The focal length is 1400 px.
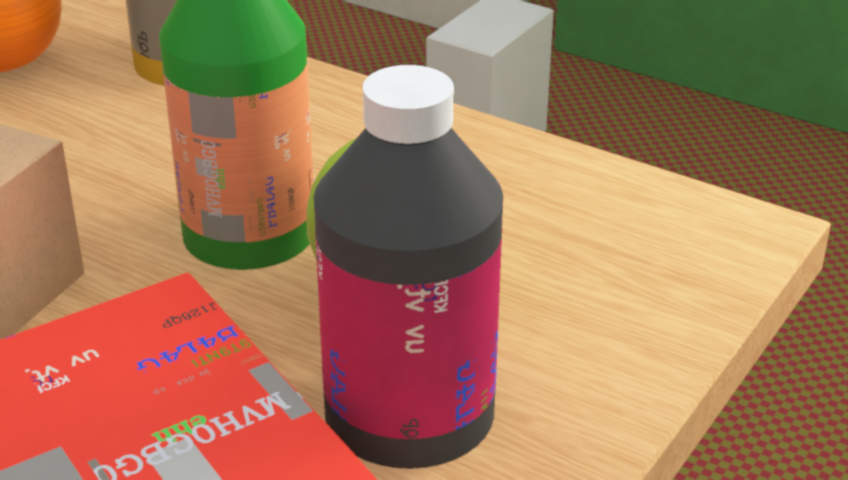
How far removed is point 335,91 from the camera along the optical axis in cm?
75.4

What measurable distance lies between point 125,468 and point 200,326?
8.1cm

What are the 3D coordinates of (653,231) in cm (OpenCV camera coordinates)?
(10.6, -0.4, 64.5)

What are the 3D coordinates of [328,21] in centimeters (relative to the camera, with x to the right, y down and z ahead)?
(-19.2, -44.0, 281.4)

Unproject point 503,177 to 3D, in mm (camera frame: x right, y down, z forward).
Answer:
(39, -31, 683)

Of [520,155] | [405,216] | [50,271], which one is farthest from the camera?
[520,155]

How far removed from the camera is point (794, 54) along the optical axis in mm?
2431

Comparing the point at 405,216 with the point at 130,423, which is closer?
the point at 405,216

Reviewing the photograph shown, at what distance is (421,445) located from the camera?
0.510 meters

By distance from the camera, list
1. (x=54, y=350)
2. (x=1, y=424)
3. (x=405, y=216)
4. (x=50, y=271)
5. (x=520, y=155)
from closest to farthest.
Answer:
1. (x=405, y=216)
2. (x=1, y=424)
3. (x=54, y=350)
4. (x=50, y=271)
5. (x=520, y=155)

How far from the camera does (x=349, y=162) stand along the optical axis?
0.473 metres

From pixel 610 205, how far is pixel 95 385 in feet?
0.869

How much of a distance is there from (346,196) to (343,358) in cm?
6.4

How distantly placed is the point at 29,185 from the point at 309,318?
4.99 inches

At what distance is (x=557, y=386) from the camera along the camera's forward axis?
555 millimetres

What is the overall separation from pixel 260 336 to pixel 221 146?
0.265ft

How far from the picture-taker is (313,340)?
579 mm

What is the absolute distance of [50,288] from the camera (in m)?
0.595

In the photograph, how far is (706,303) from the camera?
0.600m

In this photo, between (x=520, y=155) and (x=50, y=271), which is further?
(x=520, y=155)

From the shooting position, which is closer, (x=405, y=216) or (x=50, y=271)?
(x=405, y=216)

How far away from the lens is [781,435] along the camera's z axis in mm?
1814
